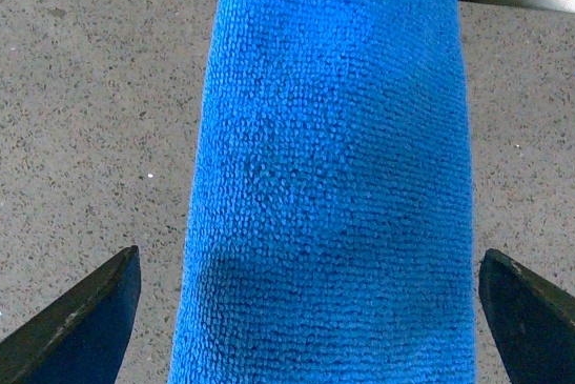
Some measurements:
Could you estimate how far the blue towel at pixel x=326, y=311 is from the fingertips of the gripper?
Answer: around 12 millimeters
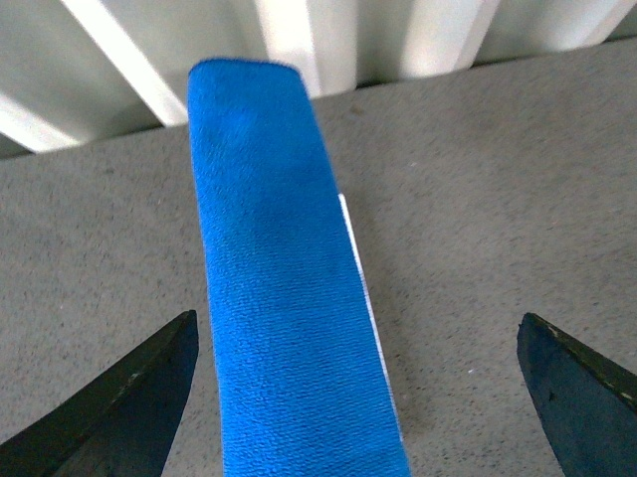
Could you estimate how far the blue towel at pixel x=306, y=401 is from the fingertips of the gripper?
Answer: around 118 millimeters
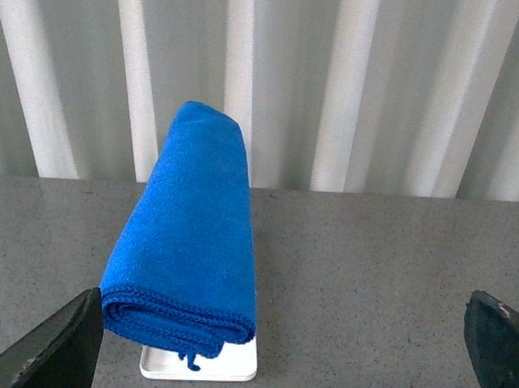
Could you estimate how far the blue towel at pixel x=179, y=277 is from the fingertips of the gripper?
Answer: around 205 millimeters
